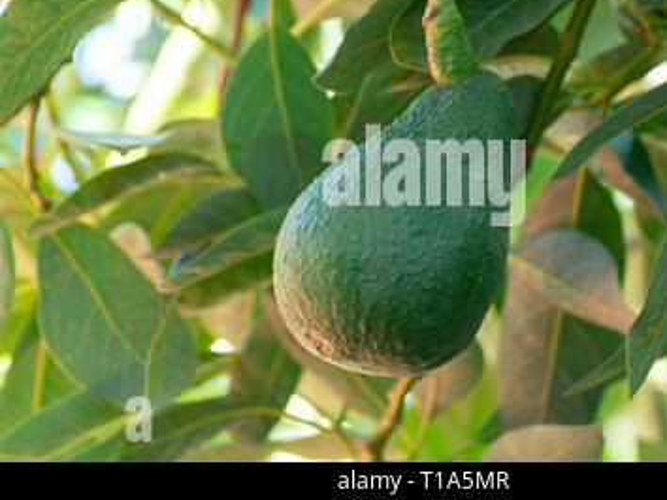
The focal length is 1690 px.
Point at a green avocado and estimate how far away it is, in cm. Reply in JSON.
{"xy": [402, 246], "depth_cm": 52.8}
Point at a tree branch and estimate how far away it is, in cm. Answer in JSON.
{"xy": [32, 157], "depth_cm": 73.4}
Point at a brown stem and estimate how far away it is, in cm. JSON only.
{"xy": [240, 6], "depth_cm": 92.6}
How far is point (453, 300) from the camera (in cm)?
53.3
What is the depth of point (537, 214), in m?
0.774
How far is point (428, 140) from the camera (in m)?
0.559
